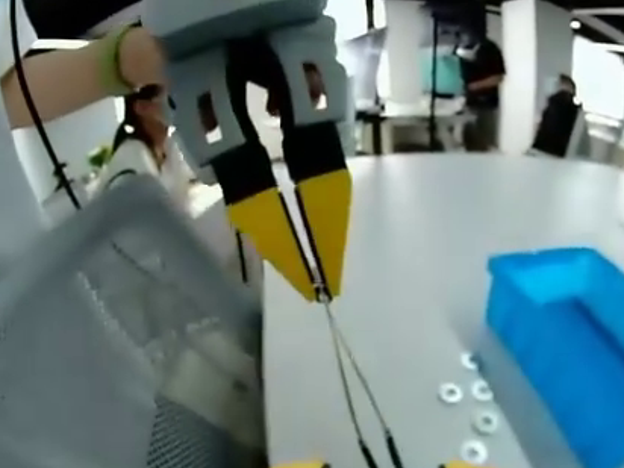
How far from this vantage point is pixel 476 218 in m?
0.393

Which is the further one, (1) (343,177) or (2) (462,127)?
(2) (462,127)

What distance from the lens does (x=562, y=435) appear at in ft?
0.380

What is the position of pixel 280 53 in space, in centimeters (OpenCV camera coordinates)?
(-1.7, -7.8, 12.2)

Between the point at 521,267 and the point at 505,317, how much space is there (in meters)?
0.046

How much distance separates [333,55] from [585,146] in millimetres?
1786

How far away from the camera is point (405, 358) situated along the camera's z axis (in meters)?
0.202

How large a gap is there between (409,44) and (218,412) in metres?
4.225

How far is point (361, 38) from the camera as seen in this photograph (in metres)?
0.815

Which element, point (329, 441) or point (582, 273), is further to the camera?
point (582, 273)

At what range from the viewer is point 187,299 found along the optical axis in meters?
0.233

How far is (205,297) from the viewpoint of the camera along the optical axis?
0.247 metres

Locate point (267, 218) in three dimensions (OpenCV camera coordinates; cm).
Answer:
(-1.7, -0.6, 12.3)

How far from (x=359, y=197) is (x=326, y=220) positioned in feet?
1.282

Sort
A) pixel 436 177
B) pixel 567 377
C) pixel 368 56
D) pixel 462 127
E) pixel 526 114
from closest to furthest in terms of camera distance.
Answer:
pixel 567 377, pixel 436 177, pixel 368 56, pixel 462 127, pixel 526 114

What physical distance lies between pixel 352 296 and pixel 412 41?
4121mm

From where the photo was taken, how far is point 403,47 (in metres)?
3.410

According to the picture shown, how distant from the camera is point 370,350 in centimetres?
21.4

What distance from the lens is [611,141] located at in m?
1.138

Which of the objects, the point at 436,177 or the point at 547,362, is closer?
the point at 547,362

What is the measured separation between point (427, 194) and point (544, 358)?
37.6 cm

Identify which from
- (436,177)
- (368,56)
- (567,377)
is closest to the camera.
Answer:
(567,377)

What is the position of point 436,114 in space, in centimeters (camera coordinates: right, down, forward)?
(77.4, -83.8, 193.4)
